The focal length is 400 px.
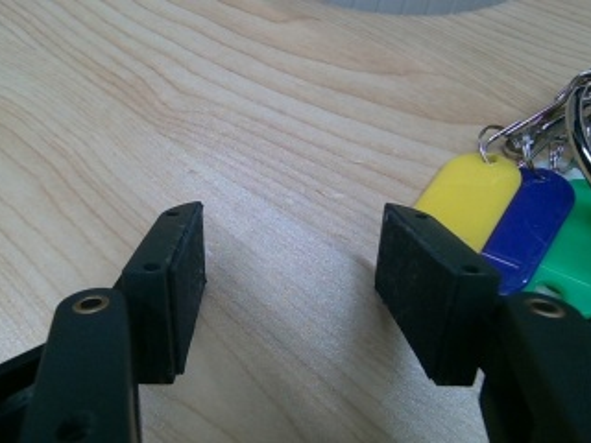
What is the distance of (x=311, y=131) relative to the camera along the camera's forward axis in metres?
0.136

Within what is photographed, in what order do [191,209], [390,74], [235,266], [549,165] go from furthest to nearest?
[390,74], [549,165], [235,266], [191,209]

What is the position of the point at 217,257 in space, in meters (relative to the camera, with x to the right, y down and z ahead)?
(-0.022, 0.010, 0.111)

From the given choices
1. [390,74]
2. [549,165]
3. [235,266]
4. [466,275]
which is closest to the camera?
[466,275]

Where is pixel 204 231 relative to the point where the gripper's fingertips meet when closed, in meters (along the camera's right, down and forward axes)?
(-0.025, -0.004, 0.001)

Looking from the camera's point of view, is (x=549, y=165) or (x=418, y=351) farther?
(x=549, y=165)

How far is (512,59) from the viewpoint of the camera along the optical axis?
0.162 m

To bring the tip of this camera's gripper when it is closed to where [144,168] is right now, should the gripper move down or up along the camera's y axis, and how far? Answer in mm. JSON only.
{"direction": "up", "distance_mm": 23}

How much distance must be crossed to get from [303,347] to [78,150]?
0.094m

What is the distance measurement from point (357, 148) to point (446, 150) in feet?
0.096

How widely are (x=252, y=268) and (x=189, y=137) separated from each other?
2.03 inches

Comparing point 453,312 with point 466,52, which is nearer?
point 453,312

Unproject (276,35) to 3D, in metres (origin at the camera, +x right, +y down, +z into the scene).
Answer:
(-0.008, -0.074, 0.160)

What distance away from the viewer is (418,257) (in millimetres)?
79

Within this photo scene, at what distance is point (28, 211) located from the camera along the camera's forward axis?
113 mm

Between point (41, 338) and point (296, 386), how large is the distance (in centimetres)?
6.5

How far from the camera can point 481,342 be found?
0.237 ft

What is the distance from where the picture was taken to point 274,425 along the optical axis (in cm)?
9.1

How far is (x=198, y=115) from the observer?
0.136 m

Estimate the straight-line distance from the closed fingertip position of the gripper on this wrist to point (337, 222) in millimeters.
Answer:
16

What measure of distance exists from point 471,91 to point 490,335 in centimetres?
11.0

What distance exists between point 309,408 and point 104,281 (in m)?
0.062

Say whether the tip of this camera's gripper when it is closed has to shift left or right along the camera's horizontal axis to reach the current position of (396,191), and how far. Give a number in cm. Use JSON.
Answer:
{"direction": "right", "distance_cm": 3.2}

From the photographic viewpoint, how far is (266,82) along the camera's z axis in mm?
147

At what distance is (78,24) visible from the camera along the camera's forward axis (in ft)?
0.512

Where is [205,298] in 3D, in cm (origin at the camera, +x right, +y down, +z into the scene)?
(-2.4, 2.0, 10.6)

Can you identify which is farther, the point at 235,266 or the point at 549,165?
the point at 549,165
